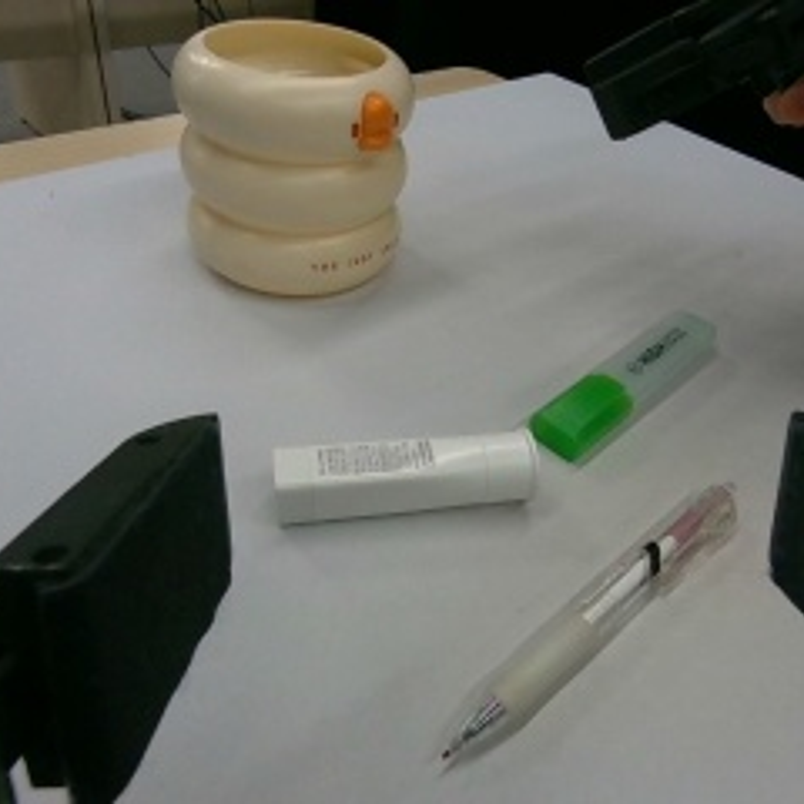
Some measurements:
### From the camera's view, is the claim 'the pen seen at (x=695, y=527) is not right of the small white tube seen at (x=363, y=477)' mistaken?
yes

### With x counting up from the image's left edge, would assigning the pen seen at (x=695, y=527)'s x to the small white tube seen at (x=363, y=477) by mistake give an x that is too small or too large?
too large

